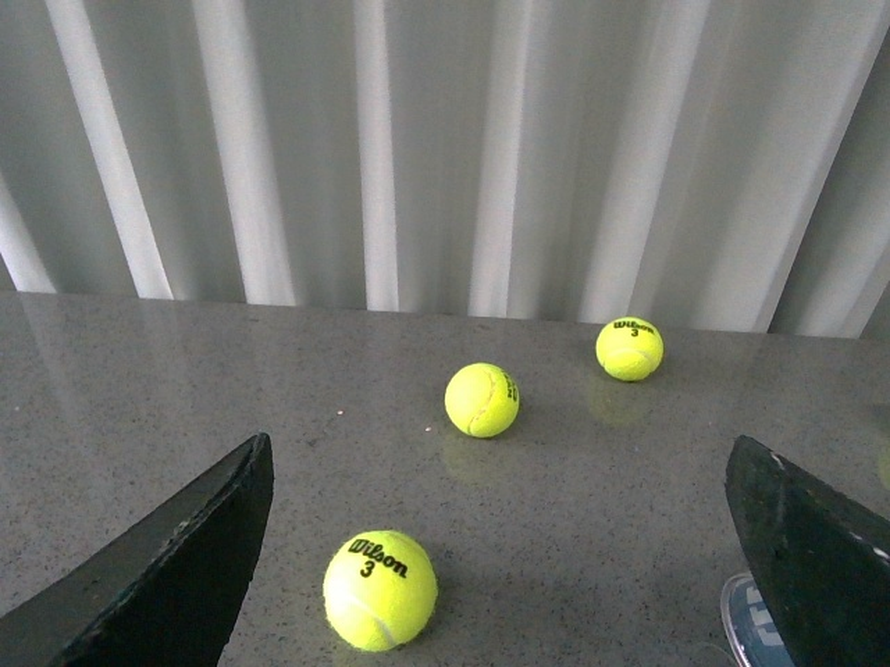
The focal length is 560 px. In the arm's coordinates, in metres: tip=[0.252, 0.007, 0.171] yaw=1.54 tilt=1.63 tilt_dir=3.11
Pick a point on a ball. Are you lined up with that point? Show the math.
Ball: at (381, 589)
Where the gripper would land if it went straight down: below the picture
Gap right in the picture ≈ -0.038 m
Gap up in the picture ≈ 0.135 m
Picture right, in the arm's axes = (cos(yaw), sin(yaw)) = (cos(1.54), sin(1.54)) = (0.031, 1.000)
Picture up, in the arm's axes = (-sin(yaw), cos(yaw)) = (-1.000, 0.031)
Move = gap right × picture right + gap up × picture up = -0.038 × (0.031, 1.000) + 0.135 × (-1.000, 0.031) = (-0.136, -0.034) m
Target = tip + move = (0.252, 0.007) + (-0.136, -0.034) = (0.116, -0.027) m
Distance to move = √((-0.136)² + (-0.034)²) = 0.140 m
Lined up (within 0.02 m)? 0.140 ≥ 0.02, so no
